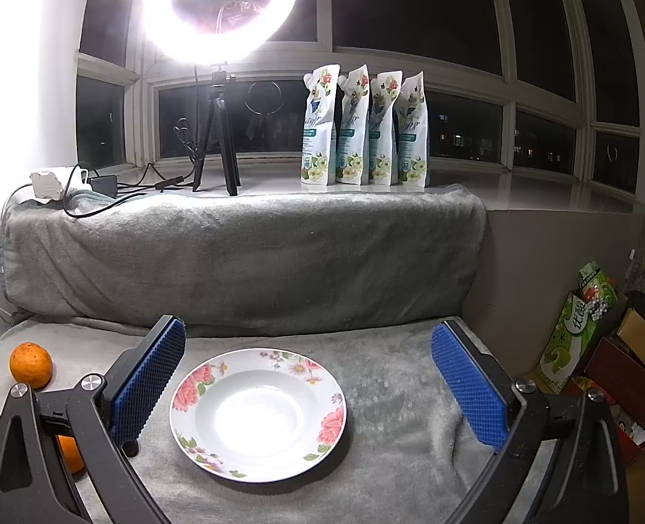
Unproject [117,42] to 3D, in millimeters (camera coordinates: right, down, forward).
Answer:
(-752, -791, 669)

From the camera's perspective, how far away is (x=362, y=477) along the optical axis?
0.22 m

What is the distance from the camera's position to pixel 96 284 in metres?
0.35

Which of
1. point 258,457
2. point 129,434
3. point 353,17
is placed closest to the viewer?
point 129,434

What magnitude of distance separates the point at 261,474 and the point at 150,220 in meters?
0.32

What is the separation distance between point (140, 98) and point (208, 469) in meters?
1.18

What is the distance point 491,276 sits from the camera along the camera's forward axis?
457 mm

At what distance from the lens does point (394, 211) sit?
0.38 meters

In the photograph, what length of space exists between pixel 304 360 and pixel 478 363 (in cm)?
27.8

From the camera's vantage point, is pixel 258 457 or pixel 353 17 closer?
pixel 258 457

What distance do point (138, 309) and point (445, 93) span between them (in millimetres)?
1308

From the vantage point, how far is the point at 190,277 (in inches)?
14.23

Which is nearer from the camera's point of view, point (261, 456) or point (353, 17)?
point (261, 456)

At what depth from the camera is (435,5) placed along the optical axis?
867 millimetres

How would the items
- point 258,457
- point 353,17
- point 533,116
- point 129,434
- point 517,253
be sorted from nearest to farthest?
point 129,434 → point 258,457 → point 517,253 → point 353,17 → point 533,116

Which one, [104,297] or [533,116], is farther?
[533,116]

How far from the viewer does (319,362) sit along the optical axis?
0.38 m

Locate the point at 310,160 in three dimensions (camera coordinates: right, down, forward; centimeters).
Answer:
(-2.2, -18.6, 52.4)

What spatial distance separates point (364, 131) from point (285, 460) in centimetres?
50.3

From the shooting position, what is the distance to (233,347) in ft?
1.29

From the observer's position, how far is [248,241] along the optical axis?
1.187 ft

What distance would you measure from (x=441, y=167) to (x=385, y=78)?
2.516 feet

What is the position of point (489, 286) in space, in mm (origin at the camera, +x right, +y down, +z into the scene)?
(294, 49, 467)
